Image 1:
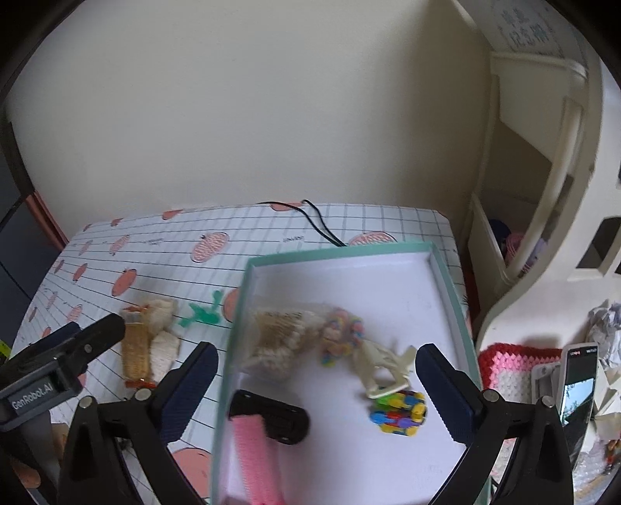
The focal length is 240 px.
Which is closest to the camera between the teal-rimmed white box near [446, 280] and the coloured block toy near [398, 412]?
coloured block toy
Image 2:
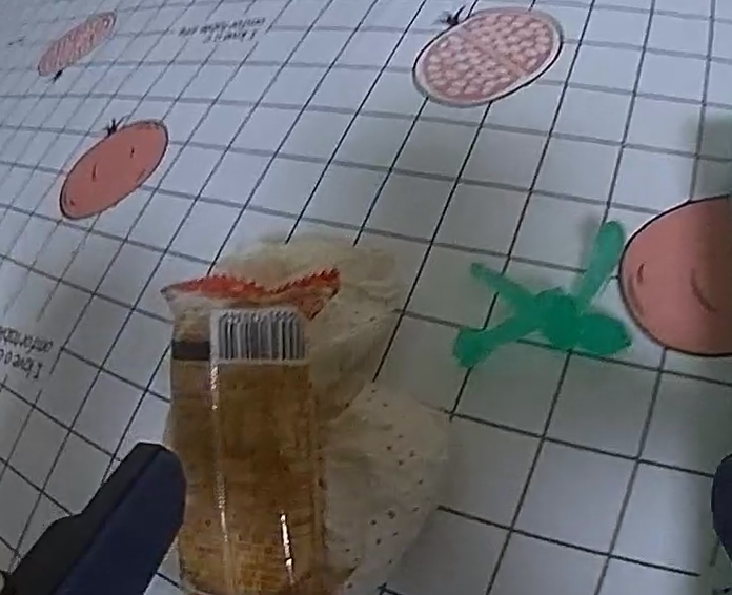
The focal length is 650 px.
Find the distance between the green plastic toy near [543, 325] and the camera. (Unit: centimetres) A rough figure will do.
19
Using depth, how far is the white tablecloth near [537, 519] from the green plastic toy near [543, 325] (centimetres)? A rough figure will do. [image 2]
6
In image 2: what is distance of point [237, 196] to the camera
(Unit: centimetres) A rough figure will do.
27
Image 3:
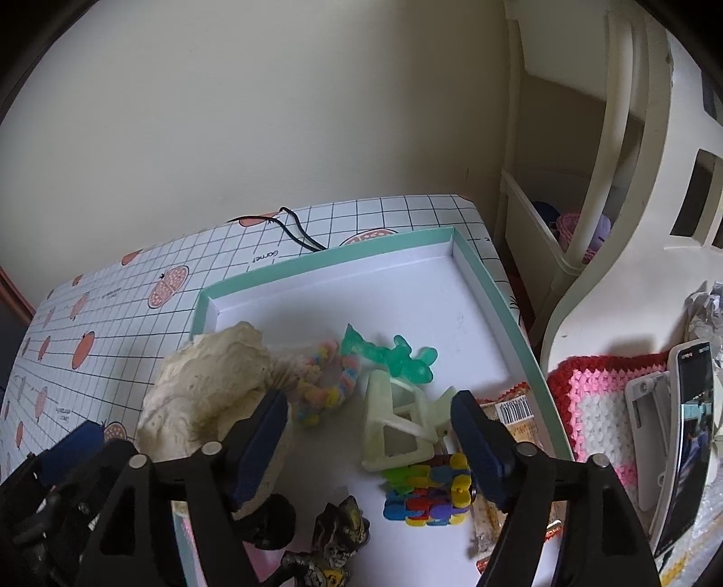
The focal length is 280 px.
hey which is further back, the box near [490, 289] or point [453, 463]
box near [490, 289]
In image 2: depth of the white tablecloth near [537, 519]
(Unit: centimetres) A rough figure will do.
17
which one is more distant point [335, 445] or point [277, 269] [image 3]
point [277, 269]
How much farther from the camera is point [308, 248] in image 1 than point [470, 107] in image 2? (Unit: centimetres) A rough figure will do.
7
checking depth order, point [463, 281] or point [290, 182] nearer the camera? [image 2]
point [463, 281]
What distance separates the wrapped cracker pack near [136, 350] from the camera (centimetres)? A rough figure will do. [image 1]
20
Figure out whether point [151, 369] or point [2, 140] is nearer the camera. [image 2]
point [151, 369]
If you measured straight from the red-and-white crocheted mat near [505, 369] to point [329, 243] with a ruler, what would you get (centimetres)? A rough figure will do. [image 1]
28
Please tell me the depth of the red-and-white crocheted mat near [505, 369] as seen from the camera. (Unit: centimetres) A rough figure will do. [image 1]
18
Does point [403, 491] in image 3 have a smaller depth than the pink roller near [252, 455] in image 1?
yes
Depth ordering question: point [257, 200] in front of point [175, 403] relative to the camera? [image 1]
no
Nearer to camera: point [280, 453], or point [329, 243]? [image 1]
point [280, 453]
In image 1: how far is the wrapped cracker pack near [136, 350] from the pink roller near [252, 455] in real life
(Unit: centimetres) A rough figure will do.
18
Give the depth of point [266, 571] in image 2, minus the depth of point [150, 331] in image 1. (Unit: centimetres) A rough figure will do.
-8
